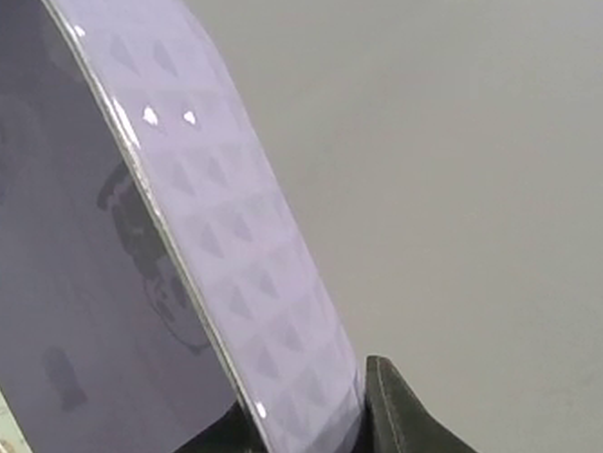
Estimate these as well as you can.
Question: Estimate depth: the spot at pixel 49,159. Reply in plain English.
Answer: 0.204 m, roughly.

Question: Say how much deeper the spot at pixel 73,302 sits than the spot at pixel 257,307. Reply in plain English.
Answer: 0.112 m.

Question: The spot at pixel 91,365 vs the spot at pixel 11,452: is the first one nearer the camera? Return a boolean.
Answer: true

